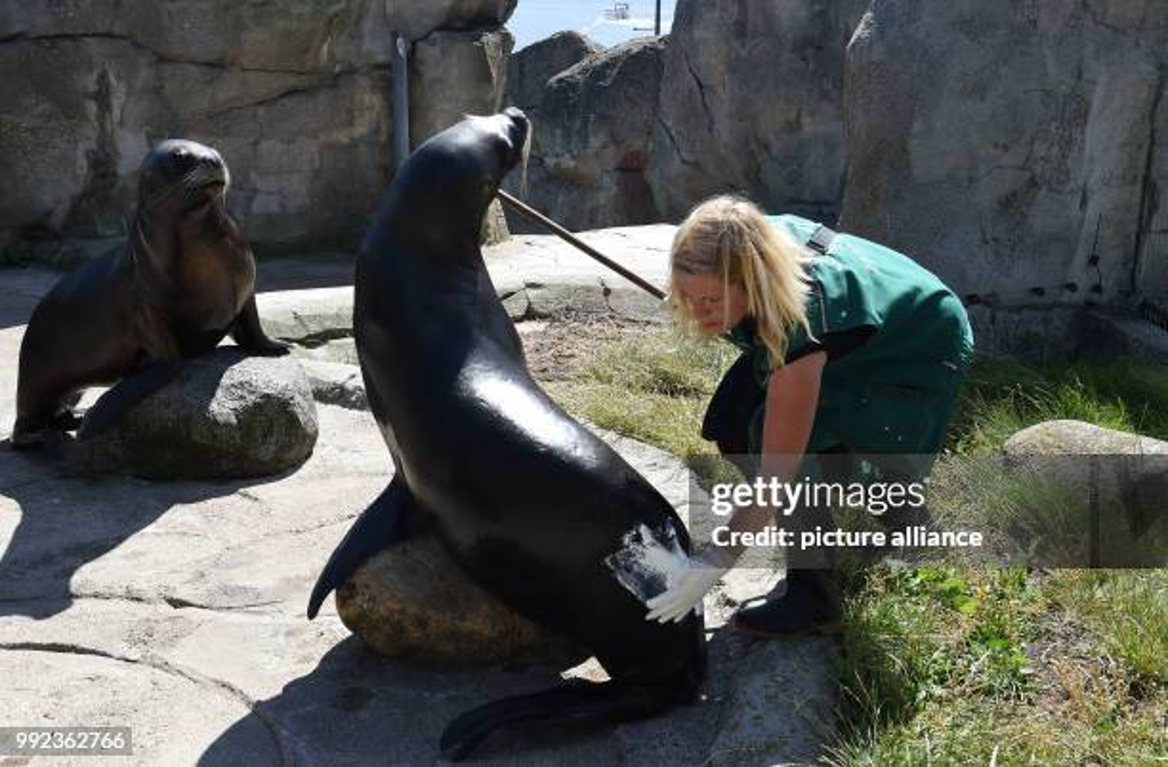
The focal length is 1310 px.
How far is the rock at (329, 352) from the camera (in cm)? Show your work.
Opposite edges: (294, 354), (355, 347)
True size: about 31.0 cm
Size in pixels = sqrt((355 - 294)^2 + (354 - 347)^2) = 61 px
Depth = focal length * true size / size in pixels = 1310 * 31.0 / 61 = 665.7 cm
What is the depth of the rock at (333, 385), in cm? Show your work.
Opposite edges: (298, 360), (368, 409)
True size: about 36.3 cm
Size in pixels = sqrt((368 - 298)^2 + (409 - 360)^2) = 85 px
Depth = focal length * true size / size in pixels = 1310 * 36.3 / 85 = 559.4 cm
